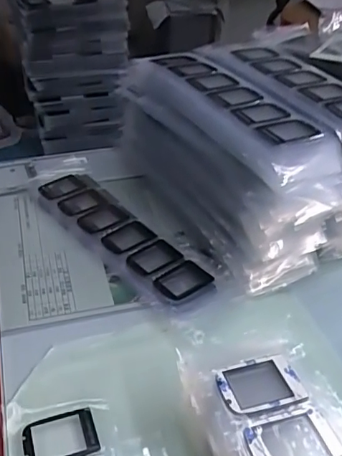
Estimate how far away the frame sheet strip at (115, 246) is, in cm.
52.9
